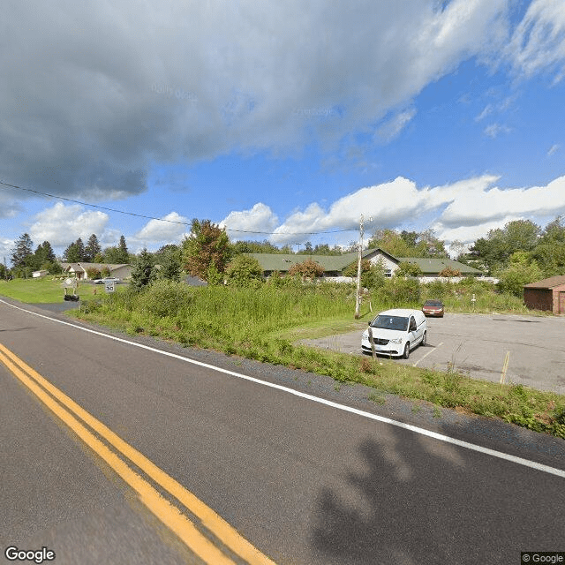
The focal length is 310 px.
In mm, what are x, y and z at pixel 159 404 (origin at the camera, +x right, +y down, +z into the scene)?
(-2140, 2125, 5328)

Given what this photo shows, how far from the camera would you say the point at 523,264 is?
2044 inches

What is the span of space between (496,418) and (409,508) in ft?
9.86

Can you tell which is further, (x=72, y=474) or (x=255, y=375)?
(x=255, y=375)

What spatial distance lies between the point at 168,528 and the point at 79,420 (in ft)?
9.61

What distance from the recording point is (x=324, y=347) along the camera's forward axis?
1230 cm

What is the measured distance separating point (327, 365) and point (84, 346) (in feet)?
27.5

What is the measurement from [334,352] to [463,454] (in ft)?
22.3

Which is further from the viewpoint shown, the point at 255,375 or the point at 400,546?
the point at 255,375

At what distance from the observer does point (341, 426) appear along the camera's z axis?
4535 millimetres

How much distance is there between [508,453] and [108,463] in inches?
191

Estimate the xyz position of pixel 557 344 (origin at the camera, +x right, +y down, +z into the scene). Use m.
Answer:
(11.90, 2.69, 13.27)

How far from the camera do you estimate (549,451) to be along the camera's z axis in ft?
12.8

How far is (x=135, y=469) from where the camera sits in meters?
3.44

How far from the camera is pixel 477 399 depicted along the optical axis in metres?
5.47

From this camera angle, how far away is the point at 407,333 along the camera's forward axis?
1139cm

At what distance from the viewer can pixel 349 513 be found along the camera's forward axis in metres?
2.80

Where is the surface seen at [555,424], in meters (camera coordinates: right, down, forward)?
(3.98, 2.06, 4.46)

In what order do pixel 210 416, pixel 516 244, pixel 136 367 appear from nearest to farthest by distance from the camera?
pixel 210 416 → pixel 136 367 → pixel 516 244

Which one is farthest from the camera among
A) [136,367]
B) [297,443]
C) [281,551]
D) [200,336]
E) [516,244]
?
[516,244]

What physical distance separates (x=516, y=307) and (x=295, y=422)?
32.2 metres

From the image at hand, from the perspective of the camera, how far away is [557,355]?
11312mm
